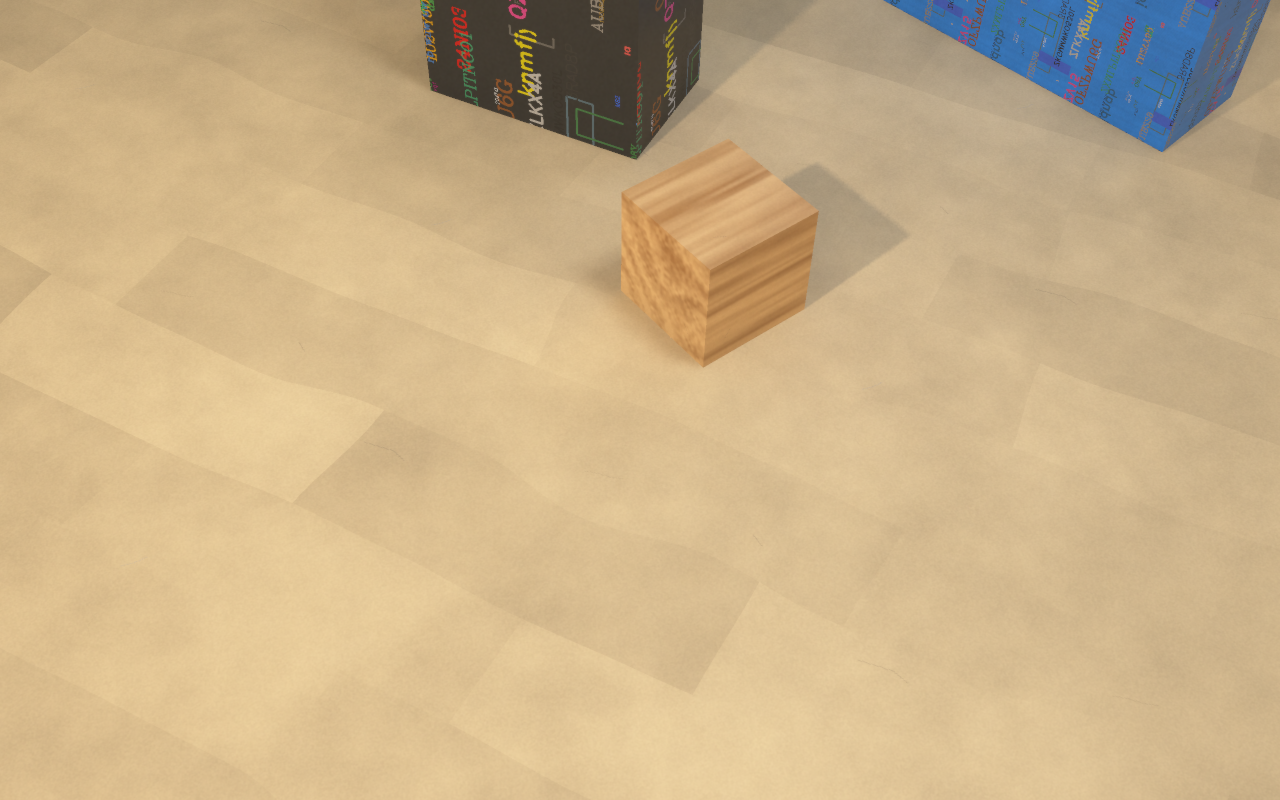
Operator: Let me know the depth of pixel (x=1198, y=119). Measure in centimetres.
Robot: 61.6 cm
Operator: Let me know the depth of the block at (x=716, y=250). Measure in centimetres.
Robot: 49.1 cm
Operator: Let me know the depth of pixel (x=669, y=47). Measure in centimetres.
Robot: 58.6 cm
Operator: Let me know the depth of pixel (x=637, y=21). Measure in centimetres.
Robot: 54.6 cm
